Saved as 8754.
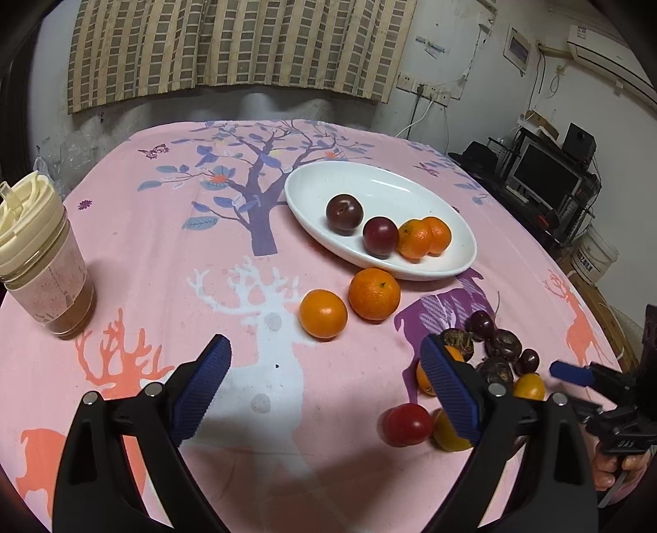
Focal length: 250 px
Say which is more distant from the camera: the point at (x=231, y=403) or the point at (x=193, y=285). the point at (x=193, y=285)
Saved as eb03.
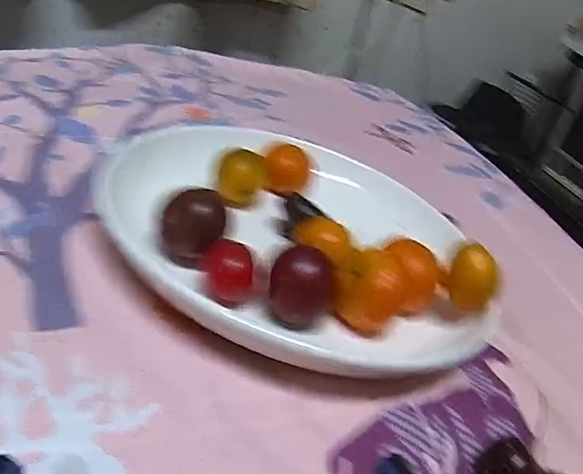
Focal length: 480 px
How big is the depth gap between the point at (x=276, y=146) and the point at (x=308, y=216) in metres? approx. 0.071 m
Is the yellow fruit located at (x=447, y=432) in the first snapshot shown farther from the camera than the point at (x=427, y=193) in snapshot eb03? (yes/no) no
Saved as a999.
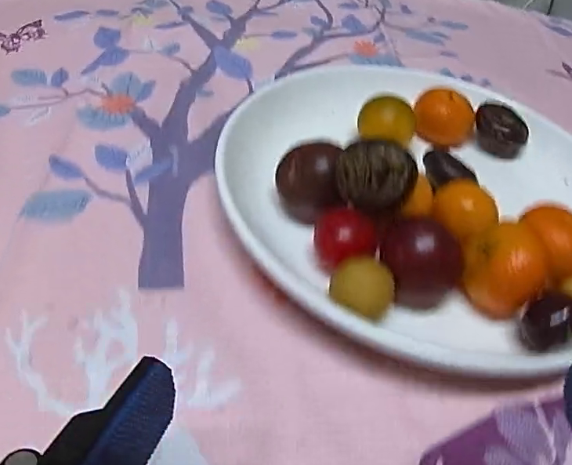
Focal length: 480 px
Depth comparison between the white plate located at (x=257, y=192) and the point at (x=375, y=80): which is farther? the point at (x=375, y=80)
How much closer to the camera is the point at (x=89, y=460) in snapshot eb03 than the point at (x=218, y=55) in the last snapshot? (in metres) 0.241 m
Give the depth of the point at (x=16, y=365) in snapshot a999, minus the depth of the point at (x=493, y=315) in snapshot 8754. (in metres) -0.058 m
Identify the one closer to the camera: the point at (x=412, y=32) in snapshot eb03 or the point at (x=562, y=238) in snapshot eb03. the point at (x=562, y=238) in snapshot eb03
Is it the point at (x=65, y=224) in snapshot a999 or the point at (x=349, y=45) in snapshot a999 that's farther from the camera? the point at (x=349, y=45) in snapshot a999
